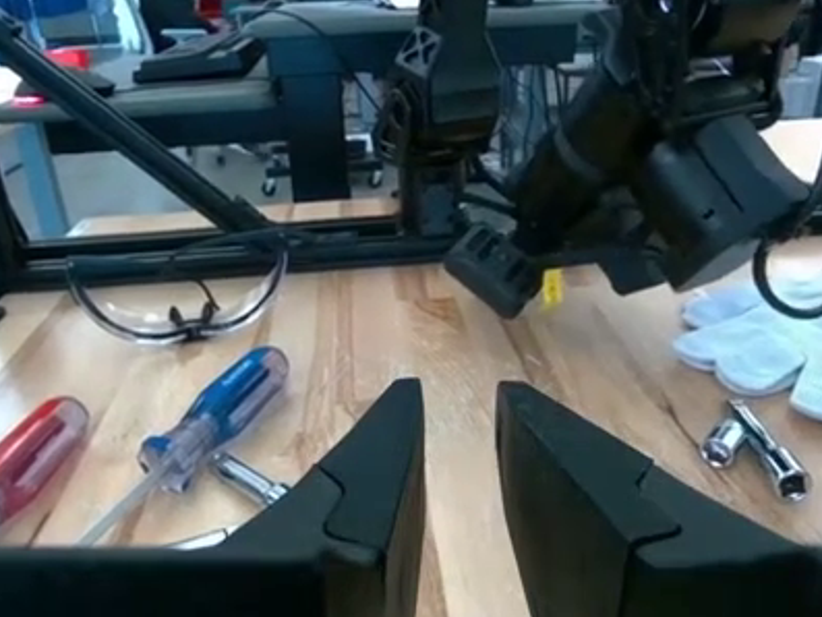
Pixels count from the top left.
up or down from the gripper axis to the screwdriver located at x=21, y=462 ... down
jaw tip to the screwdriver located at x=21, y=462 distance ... 29 cm
